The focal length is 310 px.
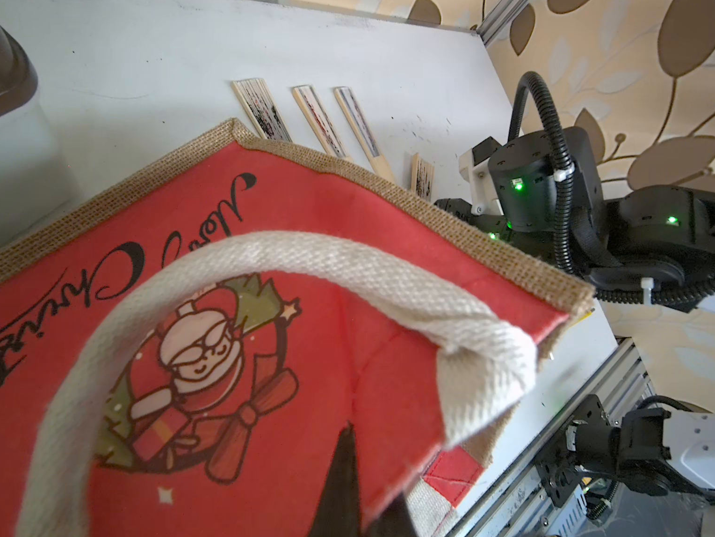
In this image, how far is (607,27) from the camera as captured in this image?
1.866ft

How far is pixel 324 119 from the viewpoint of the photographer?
17.27 inches

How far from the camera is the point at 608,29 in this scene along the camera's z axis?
0.569 metres

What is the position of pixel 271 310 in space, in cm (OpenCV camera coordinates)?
(-3.9, 1.8, 14.4)

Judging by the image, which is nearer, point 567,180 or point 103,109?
point 567,180

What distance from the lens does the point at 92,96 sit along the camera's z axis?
31.7cm

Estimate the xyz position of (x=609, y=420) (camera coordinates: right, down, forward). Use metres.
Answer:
(0.447, 0.252, 0.545)

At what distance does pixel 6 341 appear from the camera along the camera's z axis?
189 mm

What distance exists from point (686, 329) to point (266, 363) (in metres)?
0.799

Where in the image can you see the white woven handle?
[305, 255]

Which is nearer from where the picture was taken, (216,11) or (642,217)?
(642,217)

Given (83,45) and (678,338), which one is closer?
(83,45)

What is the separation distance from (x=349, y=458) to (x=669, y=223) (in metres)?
0.277

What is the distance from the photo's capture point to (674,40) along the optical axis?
19.91 inches

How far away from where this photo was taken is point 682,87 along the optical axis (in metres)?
0.510

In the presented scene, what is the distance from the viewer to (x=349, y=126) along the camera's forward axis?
0.459 m

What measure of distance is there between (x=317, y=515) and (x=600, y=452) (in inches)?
21.20

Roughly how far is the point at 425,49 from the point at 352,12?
150 millimetres
